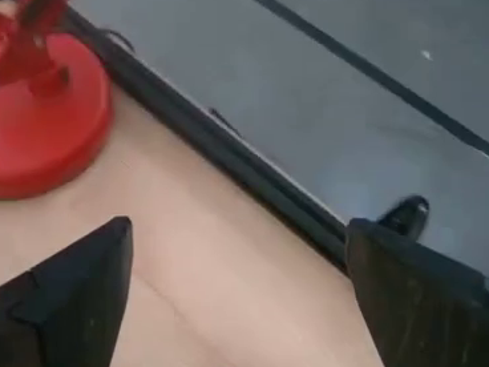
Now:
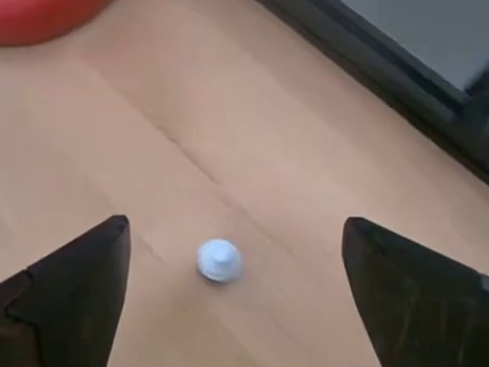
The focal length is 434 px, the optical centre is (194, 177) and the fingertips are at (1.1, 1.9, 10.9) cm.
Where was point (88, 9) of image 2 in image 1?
[74, 170]
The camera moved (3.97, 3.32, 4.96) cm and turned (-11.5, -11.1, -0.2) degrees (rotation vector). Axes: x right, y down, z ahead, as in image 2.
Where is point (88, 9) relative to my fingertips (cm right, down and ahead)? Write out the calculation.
Match in image 1: (74, 170)
Lens distortion: small
Without the rotation = (74, 170) rotated by (11.5, 11.1, 0.2) degrees = (160, 83)
Shift in y = 83 - 9 = 74 px
Pixels from centre = 83 - 177 = -94 px
Depth = (focal length · move down - pixels from centre · move ahead) / shift = (434 · 3.32 - (-94) · 4.96) / 74 = (1440.88 - (-466.24)) / 74 = 1907.12 / 74 = 25.8 cm
Right of the camera = (x - centre x) · depth / focal length = (88 - 194) · 25.8 / 434 = -6.3 cm
Down from the camera = (y - centre y) · depth / focal length = (9 - 177) · 25.8 / 434 = -10.0 cm
Offset = (right, down, depth) - fingertips = (-6.3, -10.0, 25.8) - (1.1, 1.9, 10.9) = (-7.4, -11.9, 14.9) cm
Between the fingers? no
